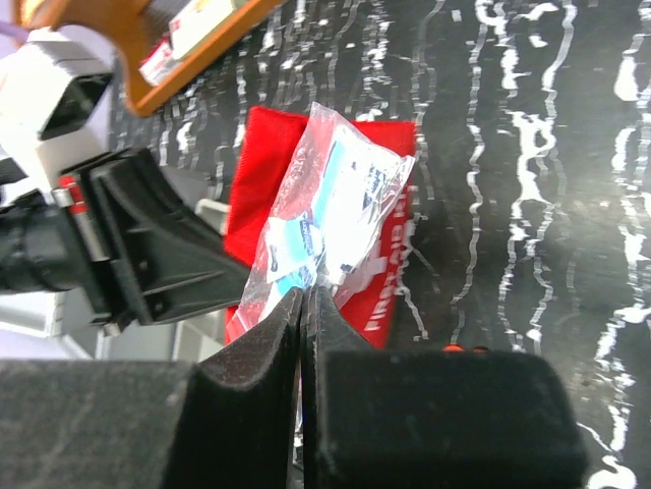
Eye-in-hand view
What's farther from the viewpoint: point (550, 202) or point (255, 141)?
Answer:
point (550, 202)
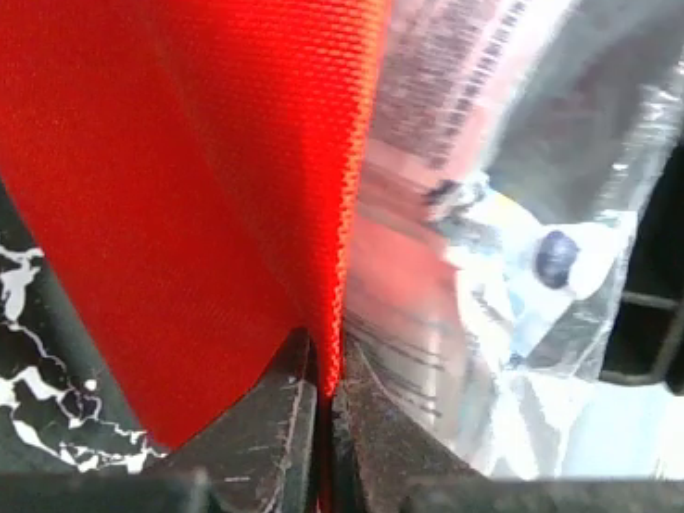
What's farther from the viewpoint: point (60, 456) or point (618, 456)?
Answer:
point (618, 456)
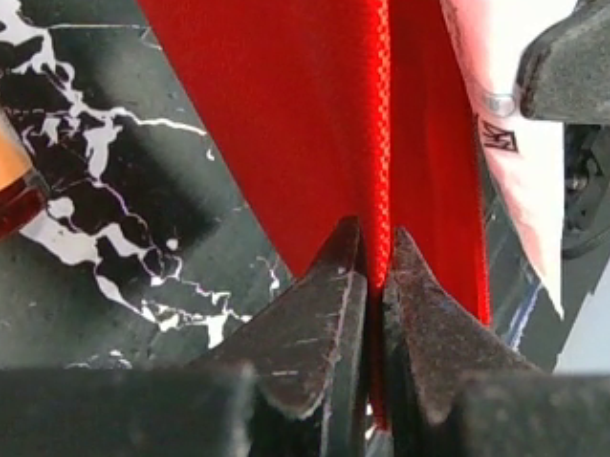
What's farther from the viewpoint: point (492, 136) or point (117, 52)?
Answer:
point (117, 52)
